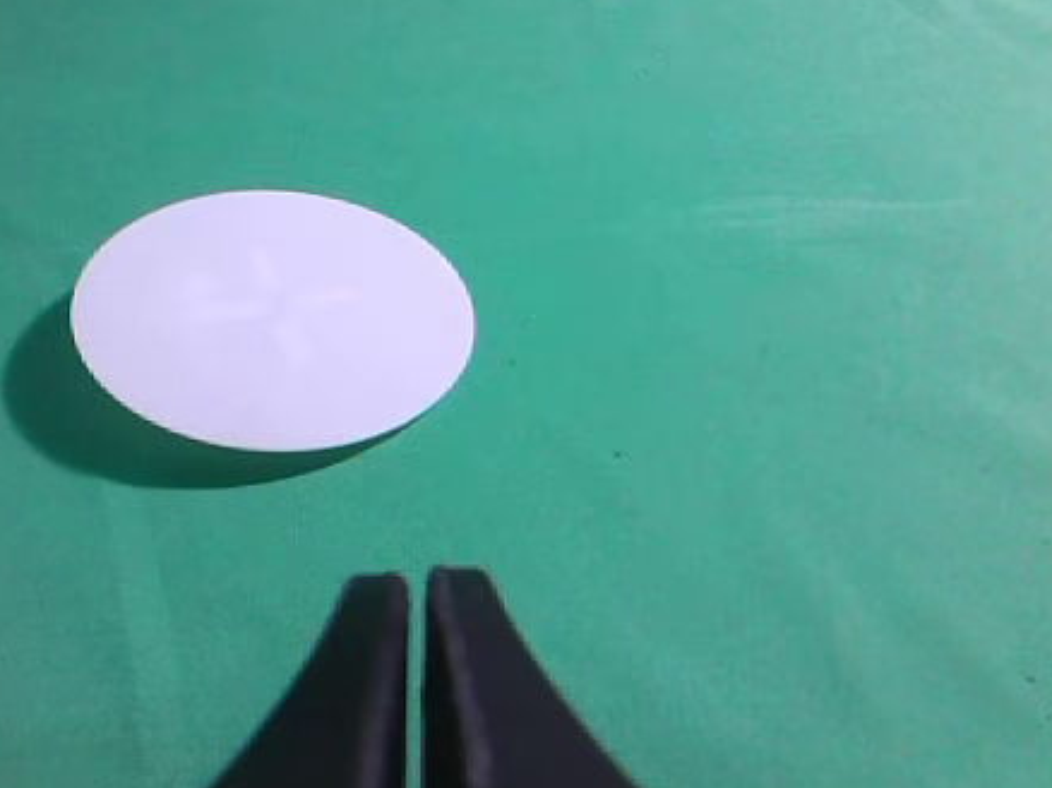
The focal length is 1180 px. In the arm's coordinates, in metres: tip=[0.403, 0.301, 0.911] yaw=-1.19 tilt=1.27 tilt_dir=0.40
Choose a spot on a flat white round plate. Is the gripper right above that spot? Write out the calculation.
Flat white round plate: at (275, 320)
Where the gripper would land: below the picture
Offset right in the picture ≈ -0.046 m
Offset up in the picture ≈ 0.198 m
Picture right, in the arm's axes = (cos(yaw), sin(yaw)) = (cos(-1.19), sin(-1.19)) = (0.372, -0.928)
Picture up, in the arm's axes = (-sin(yaw), cos(yaw)) = (0.928, 0.372)
Move = offset right × picture right + offset up × picture up = -0.046 × (0.372, -0.928) + 0.198 × (0.928, 0.372) = (0.167, 0.116) m
Target = tip + move = (0.403, 0.301) + (0.167, 0.116) = (0.570, 0.417) m
Length of the move = √(0.167² + 0.116²) = 0.203 m
Lined up (within 0.02 m)? 0.203 ≥ 0.02, so no
